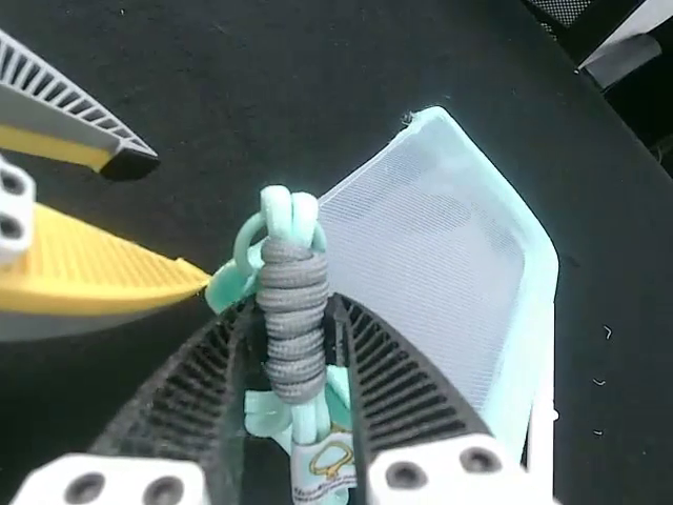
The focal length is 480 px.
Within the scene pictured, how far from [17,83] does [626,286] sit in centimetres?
34.8

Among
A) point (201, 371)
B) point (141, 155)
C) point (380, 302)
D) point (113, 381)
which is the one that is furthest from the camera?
point (380, 302)

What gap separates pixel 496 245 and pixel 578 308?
6.5cm

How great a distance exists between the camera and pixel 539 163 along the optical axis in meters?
0.341

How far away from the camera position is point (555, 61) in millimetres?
397

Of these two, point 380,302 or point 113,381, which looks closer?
point 113,381

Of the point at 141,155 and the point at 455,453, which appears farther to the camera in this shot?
the point at 141,155

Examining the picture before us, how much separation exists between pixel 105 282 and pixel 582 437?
263 mm

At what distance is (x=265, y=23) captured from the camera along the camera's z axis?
1.019 feet

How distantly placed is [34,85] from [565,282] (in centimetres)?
29.7

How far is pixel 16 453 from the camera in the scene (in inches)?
7.07

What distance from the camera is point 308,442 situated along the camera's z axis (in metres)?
0.119

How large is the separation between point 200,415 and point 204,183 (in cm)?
17.9

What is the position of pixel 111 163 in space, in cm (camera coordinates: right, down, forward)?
(-6.7, -2.6, 14.8)

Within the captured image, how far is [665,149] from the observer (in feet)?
4.678

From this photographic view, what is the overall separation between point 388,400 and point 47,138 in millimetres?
115

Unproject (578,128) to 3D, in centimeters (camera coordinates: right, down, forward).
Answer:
(19.3, -9.1, 37.1)

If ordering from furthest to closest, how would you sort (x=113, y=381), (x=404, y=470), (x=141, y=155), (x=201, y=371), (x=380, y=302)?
(x=380, y=302) > (x=113, y=381) > (x=141, y=155) > (x=201, y=371) > (x=404, y=470)

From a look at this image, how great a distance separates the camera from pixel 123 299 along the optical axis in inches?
4.34

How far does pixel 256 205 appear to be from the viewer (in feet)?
0.837

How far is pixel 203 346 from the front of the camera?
10.6 centimetres

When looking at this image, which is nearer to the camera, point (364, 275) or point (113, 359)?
point (113, 359)

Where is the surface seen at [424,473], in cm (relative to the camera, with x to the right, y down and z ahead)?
(1.5, 3.5, 7.4)
